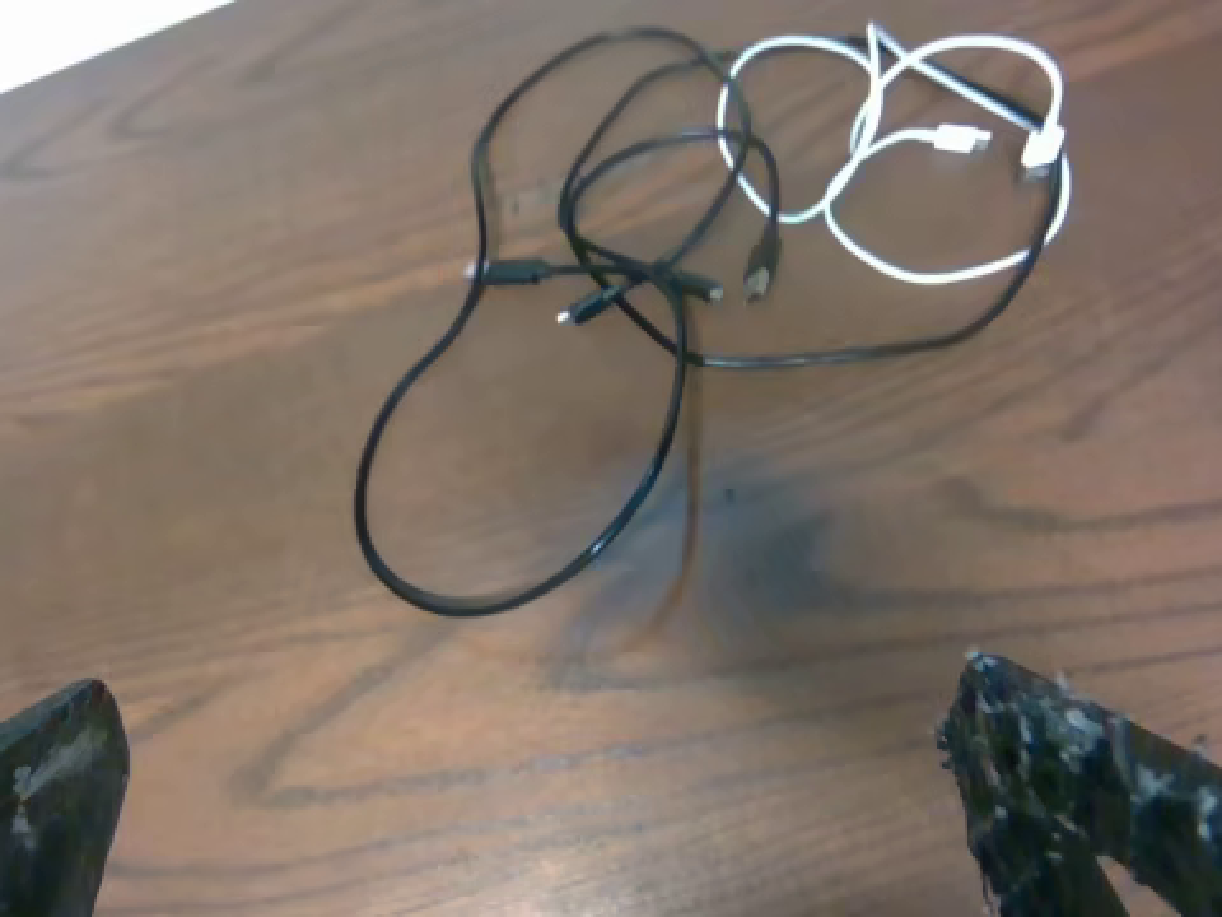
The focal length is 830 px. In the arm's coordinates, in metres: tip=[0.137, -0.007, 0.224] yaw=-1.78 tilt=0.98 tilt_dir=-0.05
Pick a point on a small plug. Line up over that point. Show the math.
Small plug: at (589, 306)
Going straight down, the gripper lands at: (670, 880)
Gap right in the picture: about -0.015 m
Gap up in the picture: about 0.249 m
Picture right, in the arm's axes = (cos(yaw), sin(yaw)) = (cos(-1.78), sin(-1.78)) = (-0.208, -0.978)
Picture up, in the arm's axes = (-sin(yaw), cos(yaw)) = (0.978, -0.208)
Move = gap right * picture right + gap up * picture up = -0.015 * (-0.208, -0.978) + 0.249 * (0.978, -0.208) = (0.247, -0.037) m
Target = tip + move = (0.137, -0.007) + (0.247, -0.037) = (0.384, -0.044) m
Length of the move = sqrt(0.247^2 + (-0.037)^2) = 0.250 m
Lined up before moving (within 0.02 m)? 0.250 >= 0.02, so no
